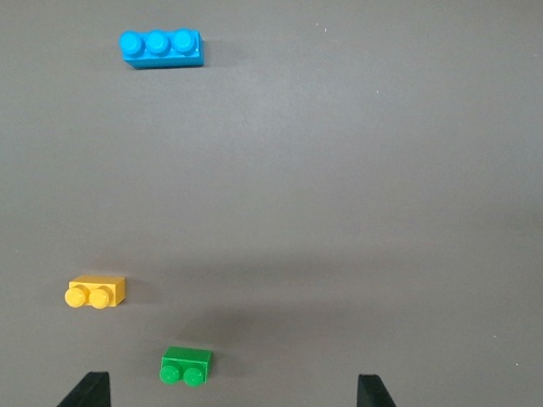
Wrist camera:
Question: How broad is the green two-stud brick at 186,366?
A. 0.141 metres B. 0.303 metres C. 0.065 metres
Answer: C

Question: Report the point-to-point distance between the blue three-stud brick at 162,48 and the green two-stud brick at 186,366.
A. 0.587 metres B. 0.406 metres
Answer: B

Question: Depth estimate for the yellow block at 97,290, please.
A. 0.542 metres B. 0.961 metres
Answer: A

